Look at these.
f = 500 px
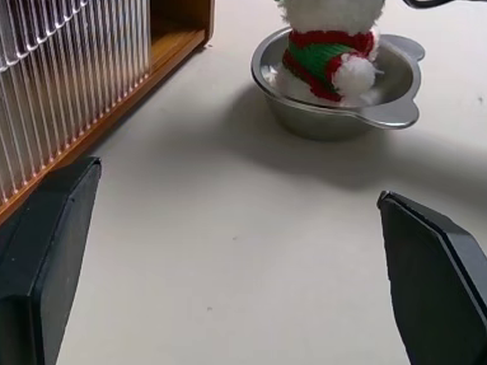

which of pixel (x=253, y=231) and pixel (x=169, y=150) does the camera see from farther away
pixel (x=169, y=150)
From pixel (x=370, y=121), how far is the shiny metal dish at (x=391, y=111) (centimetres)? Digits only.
2.1
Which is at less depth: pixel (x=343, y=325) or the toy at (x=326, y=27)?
pixel (x=343, y=325)
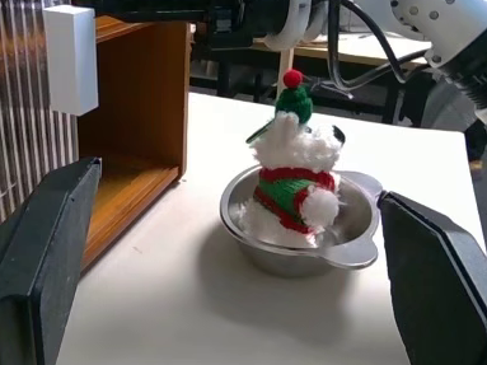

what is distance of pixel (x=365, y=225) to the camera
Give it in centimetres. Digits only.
38.4
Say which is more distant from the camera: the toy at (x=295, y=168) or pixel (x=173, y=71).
pixel (x=173, y=71)
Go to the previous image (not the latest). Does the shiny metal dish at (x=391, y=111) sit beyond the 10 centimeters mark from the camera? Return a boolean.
True
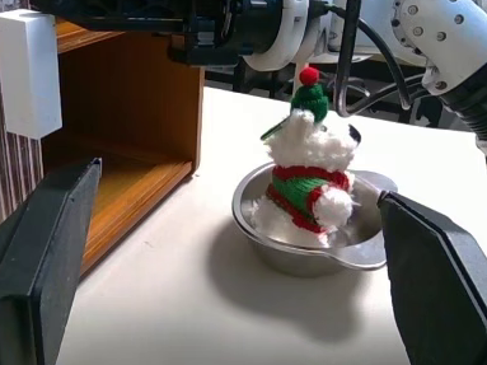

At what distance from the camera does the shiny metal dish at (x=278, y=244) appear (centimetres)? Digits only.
35.4
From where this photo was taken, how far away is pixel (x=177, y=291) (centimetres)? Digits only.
35.7
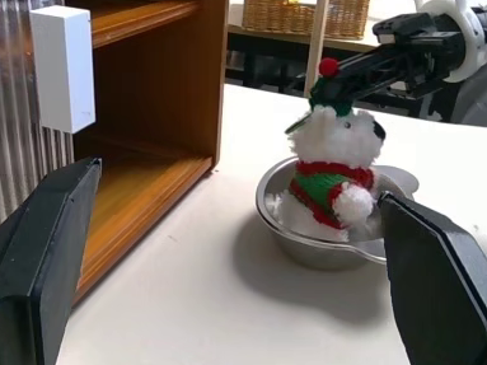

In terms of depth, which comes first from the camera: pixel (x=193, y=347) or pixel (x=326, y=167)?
pixel (x=193, y=347)
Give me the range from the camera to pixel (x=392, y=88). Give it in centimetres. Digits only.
37.1
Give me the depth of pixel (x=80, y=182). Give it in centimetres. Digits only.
9.0
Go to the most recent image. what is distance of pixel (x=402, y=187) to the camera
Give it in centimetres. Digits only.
40.9
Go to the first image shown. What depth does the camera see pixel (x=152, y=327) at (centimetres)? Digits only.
22.5
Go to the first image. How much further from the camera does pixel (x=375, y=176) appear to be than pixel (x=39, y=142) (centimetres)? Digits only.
6.7
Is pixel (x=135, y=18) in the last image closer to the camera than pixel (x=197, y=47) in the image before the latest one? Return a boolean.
False
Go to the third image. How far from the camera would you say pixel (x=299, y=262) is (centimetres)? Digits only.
36.5
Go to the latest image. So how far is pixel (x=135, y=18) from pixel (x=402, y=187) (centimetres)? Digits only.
24.4
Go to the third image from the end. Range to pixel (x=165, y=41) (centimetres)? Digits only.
41.2
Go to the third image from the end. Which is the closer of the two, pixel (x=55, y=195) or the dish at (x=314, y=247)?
pixel (x=55, y=195)
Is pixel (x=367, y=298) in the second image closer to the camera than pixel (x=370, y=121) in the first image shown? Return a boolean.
False
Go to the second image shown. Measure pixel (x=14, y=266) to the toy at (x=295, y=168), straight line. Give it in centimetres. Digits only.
30.2
